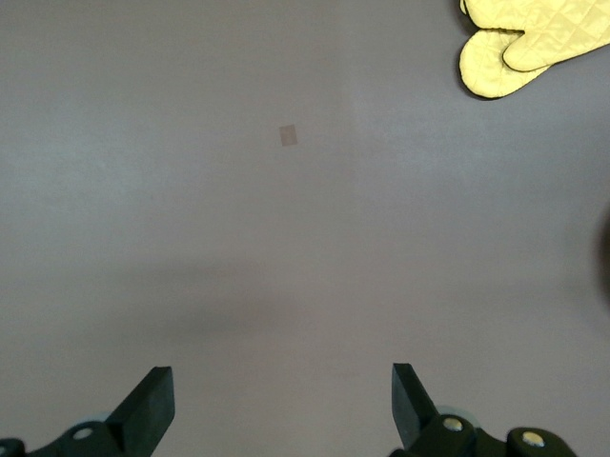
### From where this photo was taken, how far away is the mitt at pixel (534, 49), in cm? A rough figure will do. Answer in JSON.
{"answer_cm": 51}

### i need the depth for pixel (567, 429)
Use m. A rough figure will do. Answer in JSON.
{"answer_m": 0.60}

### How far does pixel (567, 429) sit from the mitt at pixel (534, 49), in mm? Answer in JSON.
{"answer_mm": 594}

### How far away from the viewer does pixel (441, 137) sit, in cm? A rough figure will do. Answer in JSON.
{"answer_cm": 55}

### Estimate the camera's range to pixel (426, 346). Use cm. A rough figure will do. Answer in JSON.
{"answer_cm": 59}

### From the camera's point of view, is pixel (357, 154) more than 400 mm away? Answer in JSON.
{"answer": true}

